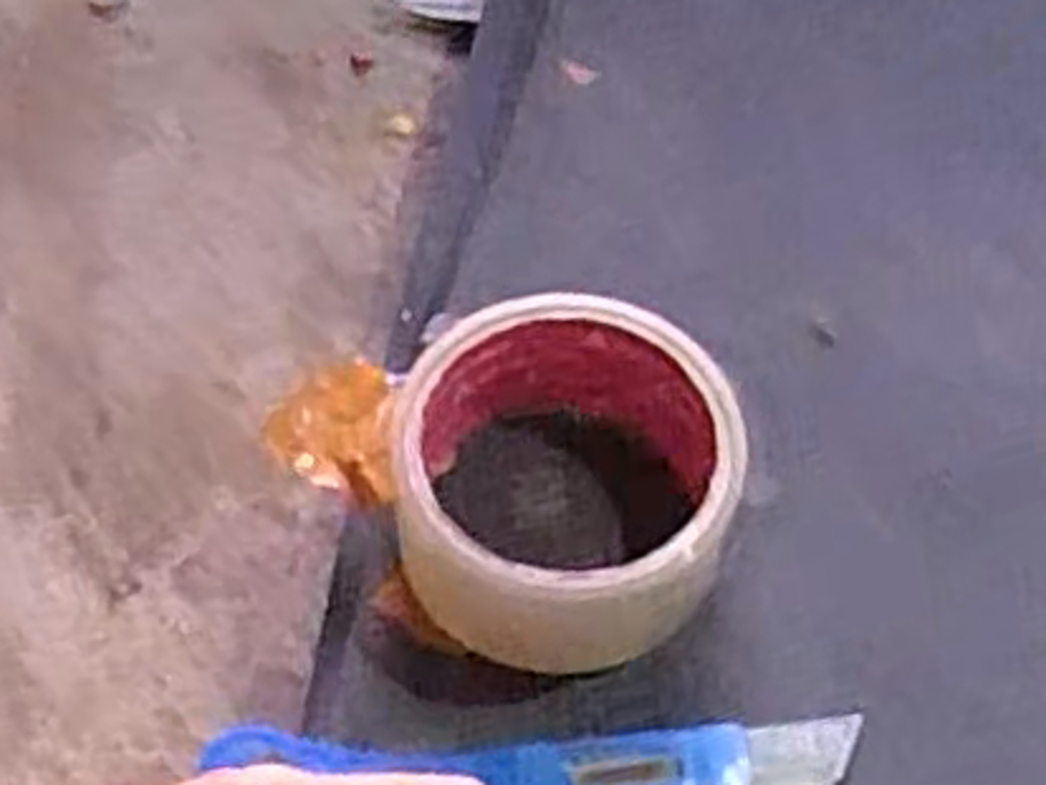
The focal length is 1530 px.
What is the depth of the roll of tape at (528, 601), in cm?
39.6
